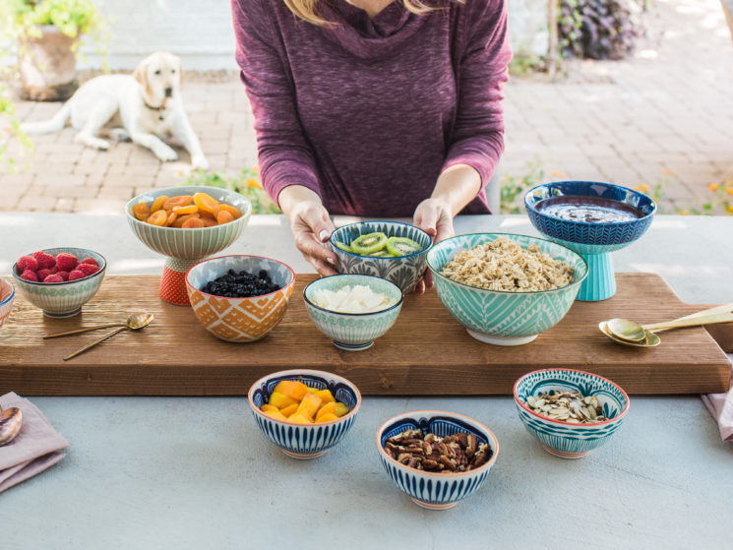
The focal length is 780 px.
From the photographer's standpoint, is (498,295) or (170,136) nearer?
(498,295)

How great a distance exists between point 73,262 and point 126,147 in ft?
13.2

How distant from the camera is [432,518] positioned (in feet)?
3.50

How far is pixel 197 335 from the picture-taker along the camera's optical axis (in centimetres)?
143

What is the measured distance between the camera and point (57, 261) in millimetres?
1471

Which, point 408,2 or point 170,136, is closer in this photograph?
point 408,2

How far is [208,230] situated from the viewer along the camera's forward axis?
57.9 inches

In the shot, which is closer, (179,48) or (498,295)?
(498,295)

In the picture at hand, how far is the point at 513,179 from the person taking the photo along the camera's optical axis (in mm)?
4128

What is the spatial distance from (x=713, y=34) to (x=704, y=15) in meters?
0.52

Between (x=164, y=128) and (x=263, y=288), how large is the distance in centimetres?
409

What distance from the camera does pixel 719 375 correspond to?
4.47 feet

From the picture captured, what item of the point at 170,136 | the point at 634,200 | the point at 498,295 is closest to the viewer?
the point at 498,295

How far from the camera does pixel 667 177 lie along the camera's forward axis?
4.85m

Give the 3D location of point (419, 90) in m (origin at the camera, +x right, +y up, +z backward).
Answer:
(0.14, 0.47, -2.01)

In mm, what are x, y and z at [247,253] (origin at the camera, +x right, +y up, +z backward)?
(-290, 53, -1900)

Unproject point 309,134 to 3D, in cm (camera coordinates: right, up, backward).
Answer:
(-15, 38, -211)

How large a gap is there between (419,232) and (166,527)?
0.79 m

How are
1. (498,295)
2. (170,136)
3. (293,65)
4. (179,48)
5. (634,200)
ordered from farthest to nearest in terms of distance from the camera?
(179,48), (170,136), (293,65), (634,200), (498,295)

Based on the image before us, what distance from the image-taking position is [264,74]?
2000 millimetres

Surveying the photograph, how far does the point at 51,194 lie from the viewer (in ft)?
14.6

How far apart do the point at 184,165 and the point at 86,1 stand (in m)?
1.88

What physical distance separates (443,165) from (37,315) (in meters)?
1.07
